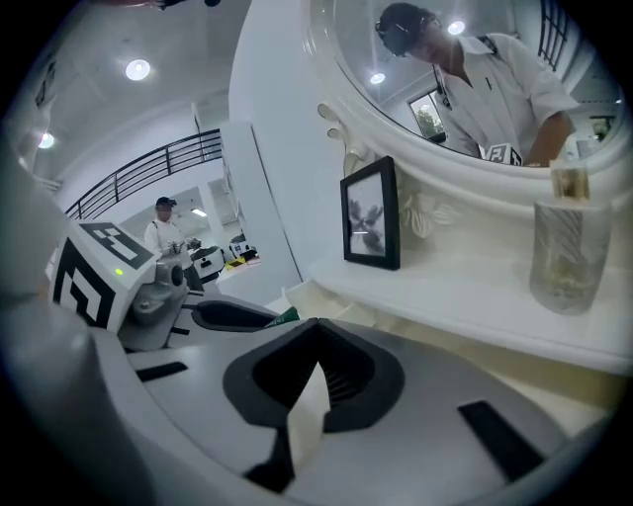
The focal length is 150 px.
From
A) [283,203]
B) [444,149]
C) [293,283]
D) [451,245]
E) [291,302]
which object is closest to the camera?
[444,149]

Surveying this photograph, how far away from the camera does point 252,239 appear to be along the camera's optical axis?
1.075 metres

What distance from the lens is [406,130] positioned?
0.526 ft

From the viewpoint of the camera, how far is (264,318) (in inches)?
5.40

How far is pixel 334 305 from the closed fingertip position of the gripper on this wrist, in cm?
20.1

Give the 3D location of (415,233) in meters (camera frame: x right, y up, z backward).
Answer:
(0.149, 0.021, -0.205)

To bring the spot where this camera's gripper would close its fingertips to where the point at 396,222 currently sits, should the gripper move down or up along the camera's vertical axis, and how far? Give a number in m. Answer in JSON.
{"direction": "up", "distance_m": 0.085}

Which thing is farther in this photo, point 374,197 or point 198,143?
point 198,143

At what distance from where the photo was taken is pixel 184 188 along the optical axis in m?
2.517

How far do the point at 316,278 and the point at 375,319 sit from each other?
0.395 feet

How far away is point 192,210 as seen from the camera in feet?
9.263

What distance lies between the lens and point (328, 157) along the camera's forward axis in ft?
1.095

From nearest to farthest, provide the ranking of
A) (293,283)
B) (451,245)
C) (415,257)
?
(451,245) → (415,257) → (293,283)

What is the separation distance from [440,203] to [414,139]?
3.47 inches

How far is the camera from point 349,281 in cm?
20.8

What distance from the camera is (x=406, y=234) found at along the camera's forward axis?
0.719 feet

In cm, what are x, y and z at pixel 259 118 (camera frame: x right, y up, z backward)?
(-38.9, 85.2, -76.1)

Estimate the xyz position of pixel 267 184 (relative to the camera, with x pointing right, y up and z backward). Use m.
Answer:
(-0.405, 0.500, -1.098)

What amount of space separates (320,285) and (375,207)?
151mm

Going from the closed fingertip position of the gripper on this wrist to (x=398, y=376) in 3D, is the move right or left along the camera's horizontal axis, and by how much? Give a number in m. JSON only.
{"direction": "right", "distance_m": 0.036}

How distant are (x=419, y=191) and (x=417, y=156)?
4.9 cm

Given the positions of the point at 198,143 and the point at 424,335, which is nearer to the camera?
the point at 424,335

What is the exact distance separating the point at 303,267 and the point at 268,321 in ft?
3.163

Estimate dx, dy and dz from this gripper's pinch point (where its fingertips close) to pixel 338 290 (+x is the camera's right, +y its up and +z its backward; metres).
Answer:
(0.035, -0.006, -0.095)

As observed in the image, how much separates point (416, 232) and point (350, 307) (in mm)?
149

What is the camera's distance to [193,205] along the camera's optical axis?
2.817 m

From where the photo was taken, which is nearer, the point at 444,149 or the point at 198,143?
the point at 444,149
